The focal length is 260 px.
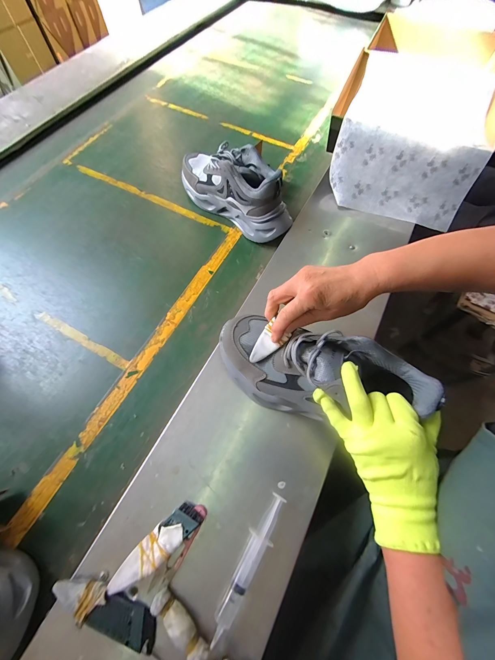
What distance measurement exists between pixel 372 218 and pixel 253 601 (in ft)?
2.299

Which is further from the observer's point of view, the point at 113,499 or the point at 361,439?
the point at 113,499

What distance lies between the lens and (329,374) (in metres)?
0.326

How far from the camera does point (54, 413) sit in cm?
44.5

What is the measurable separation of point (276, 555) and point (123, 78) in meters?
1.394

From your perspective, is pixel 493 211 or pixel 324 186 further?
pixel 493 211

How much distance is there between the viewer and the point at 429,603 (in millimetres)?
236

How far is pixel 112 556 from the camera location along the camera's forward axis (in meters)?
0.333

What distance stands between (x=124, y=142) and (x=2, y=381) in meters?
0.709

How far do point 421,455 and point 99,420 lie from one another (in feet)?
1.497

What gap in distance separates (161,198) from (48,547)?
70.5cm

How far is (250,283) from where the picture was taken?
555 millimetres

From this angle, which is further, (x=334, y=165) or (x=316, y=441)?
(x=334, y=165)

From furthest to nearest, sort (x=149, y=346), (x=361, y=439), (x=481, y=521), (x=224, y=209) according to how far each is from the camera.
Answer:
(x=224, y=209), (x=149, y=346), (x=361, y=439), (x=481, y=521)

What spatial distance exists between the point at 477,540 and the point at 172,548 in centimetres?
31.6

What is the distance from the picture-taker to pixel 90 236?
0.605 metres

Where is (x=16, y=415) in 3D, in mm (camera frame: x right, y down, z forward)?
(-391, 145, 444)

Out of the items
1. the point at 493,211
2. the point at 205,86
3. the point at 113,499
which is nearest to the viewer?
the point at 113,499

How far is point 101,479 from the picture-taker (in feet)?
1.316

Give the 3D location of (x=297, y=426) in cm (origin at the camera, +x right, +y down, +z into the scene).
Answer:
(7.7, 14.9, 40.3)

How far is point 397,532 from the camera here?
0.873 ft

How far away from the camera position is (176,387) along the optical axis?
0.460m

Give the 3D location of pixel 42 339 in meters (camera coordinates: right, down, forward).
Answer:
(-0.388, 0.018, 0.496)
